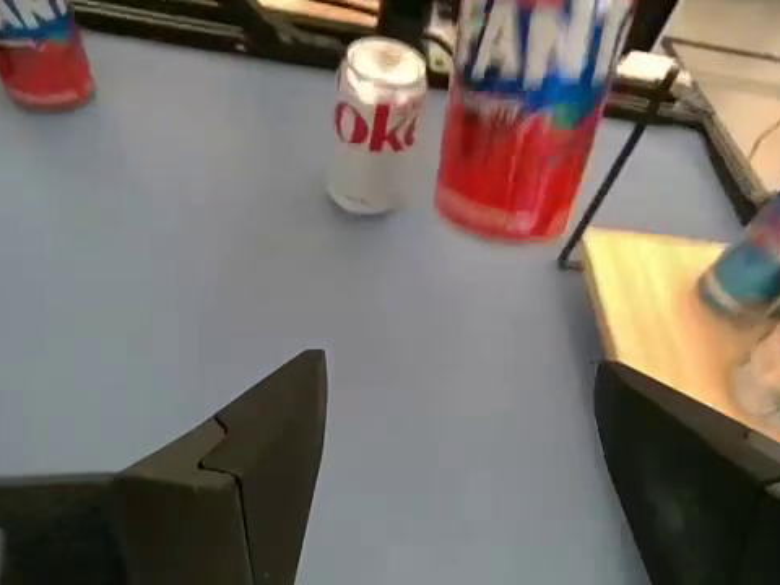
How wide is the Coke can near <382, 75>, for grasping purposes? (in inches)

2.3 in

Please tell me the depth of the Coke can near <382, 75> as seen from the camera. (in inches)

13.8 in

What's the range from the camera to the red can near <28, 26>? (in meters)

0.380 m

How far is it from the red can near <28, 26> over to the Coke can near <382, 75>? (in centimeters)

26.7 cm

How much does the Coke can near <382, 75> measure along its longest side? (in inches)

5.0 in

